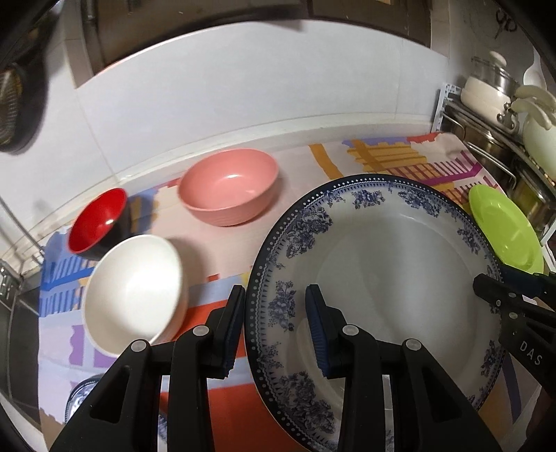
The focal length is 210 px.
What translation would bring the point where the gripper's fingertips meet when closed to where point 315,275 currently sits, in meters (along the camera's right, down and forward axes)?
(0.026, -0.009, 0.006)

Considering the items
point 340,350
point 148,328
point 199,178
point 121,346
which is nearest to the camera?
point 340,350

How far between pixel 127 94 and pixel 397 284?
1.281 feet

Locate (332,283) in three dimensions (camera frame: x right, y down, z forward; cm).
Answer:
(3.8, 3.2, 13.8)

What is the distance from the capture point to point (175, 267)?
0.549ft

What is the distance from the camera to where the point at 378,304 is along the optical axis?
13.2cm

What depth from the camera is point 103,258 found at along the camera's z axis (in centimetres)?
17.3

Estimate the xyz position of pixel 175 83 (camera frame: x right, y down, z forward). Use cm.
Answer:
(-14.0, -21.4, 21.9)

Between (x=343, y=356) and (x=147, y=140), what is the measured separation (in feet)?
1.175

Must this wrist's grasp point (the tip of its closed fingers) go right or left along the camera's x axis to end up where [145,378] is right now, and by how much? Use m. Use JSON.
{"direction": "left", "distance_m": 0.043}

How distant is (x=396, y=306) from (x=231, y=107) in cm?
32.3

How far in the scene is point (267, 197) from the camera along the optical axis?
0.740ft

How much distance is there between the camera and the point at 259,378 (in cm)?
8.7

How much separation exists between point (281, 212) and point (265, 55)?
0.233m

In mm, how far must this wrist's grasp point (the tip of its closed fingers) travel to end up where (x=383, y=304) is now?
78

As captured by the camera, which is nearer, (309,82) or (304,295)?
(304,295)

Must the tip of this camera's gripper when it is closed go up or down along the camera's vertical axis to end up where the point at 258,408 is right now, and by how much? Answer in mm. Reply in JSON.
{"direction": "down", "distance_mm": 101}

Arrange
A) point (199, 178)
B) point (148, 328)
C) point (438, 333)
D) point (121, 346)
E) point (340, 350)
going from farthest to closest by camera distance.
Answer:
1. point (199, 178)
2. point (148, 328)
3. point (121, 346)
4. point (438, 333)
5. point (340, 350)

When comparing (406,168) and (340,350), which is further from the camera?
(406,168)

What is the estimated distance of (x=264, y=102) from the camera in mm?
283

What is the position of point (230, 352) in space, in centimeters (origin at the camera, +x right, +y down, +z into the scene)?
(-1.8, 4.7, 7.5)

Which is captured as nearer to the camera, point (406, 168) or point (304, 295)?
point (304, 295)

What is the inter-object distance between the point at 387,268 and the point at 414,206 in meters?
0.063

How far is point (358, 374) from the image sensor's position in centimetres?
5.4

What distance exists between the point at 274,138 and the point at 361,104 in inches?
7.19

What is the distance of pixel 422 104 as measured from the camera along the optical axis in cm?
32.9

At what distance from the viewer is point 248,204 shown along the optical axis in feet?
0.679
